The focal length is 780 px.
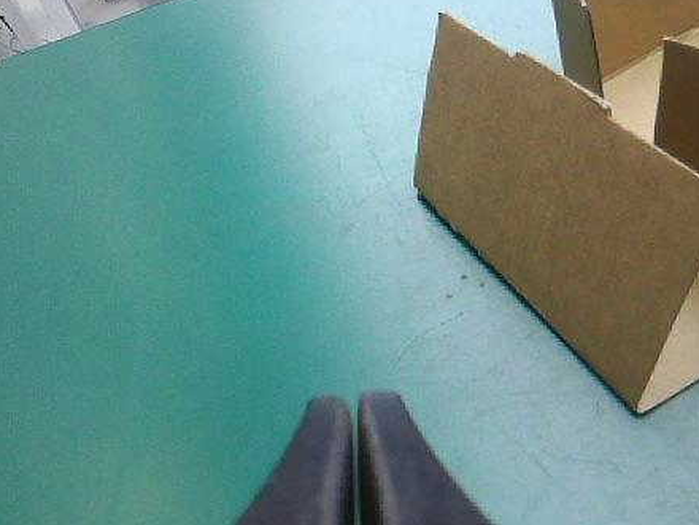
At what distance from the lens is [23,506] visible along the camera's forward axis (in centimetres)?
36.2

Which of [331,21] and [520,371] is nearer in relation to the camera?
[520,371]

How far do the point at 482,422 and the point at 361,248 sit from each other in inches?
4.98

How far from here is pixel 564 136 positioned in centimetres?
31.3

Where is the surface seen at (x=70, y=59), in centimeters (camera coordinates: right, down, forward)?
(-24.0, -17.5, 67.6)

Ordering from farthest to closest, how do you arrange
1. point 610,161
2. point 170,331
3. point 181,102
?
point 181,102, point 170,331, point 610,161

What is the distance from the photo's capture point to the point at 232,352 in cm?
39.4

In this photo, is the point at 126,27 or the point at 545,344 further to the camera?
the point at 126,27

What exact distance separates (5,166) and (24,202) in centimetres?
5.9

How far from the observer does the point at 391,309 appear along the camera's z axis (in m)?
0.387

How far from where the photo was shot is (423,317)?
14.93 inches

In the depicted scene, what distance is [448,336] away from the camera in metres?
0.367

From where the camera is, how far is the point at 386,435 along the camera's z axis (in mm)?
101

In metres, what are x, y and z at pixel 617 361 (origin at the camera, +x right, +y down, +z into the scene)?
(0.108, 0.040, 0.322)

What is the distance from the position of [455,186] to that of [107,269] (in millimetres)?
212

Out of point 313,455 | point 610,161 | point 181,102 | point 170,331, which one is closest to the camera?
point 313,455

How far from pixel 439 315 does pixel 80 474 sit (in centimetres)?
18.3

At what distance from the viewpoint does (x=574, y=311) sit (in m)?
0.338

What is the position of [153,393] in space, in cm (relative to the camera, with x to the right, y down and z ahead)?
(-9.7, 6.5, 38.9)

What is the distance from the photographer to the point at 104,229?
1.619 ft

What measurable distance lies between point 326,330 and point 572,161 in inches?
5.73

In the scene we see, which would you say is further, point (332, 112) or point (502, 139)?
point (332, 112)

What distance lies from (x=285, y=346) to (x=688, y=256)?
0.633 ft
